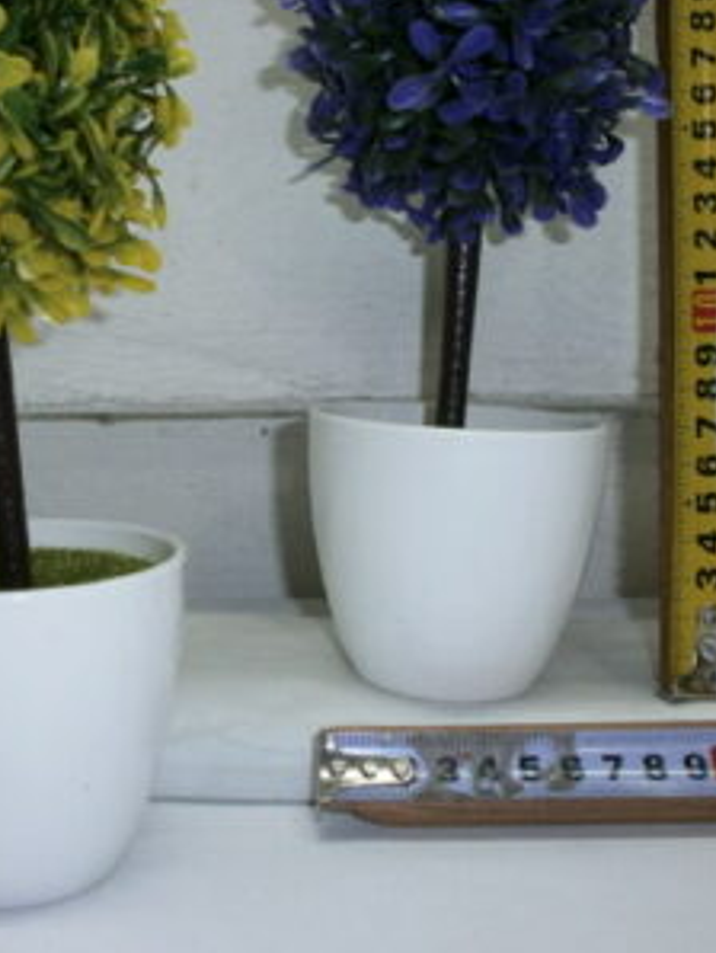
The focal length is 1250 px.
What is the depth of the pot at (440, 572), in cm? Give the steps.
Opposite edges: (307, 482), (606, 482)
True size ≈ 7.9 cm
Apparent size = 606 - 307 = 299 px
Distance = focal length · true size / apparent size = 1250 · 7.9 / 299 = 33.0 cm
